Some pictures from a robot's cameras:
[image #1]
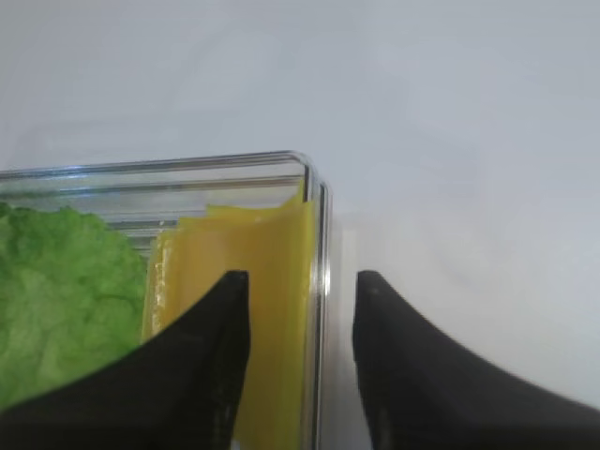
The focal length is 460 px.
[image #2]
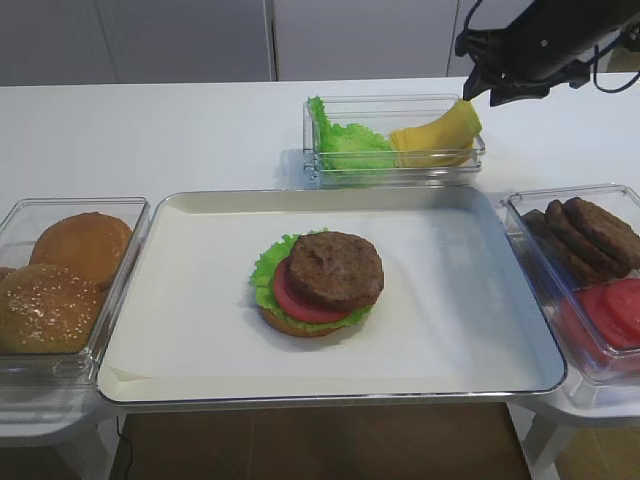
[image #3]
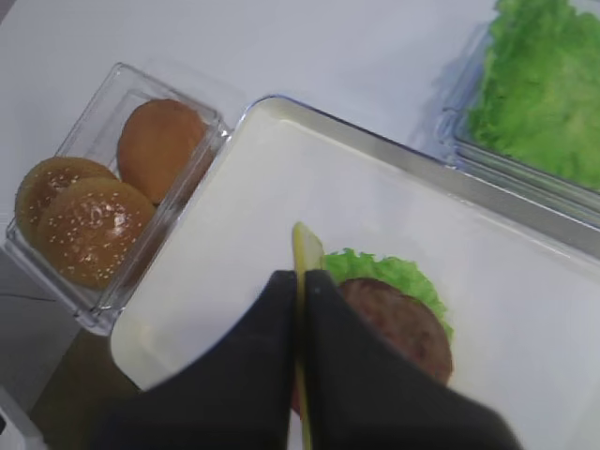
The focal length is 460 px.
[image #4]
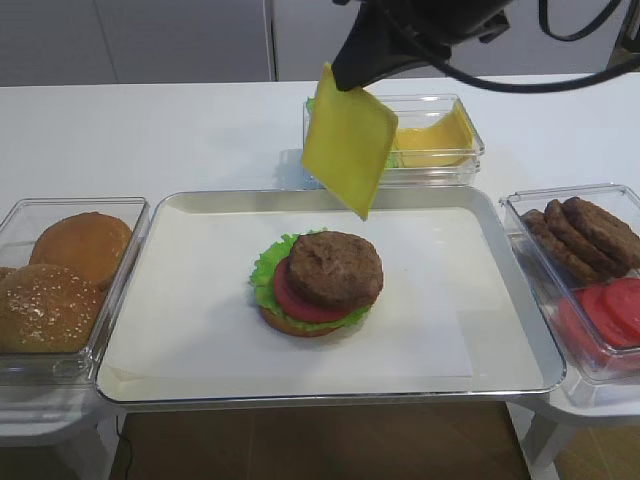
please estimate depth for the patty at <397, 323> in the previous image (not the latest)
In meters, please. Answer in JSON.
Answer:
{"estimate_m": 0.273}
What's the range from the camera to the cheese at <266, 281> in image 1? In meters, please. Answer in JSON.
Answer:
{"estimate_m": 0.177}
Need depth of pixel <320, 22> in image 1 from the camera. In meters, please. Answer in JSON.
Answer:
{"estimate_m": 0.268}
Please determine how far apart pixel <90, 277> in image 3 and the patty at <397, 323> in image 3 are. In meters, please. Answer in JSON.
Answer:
{"estimate_m": 0.245}
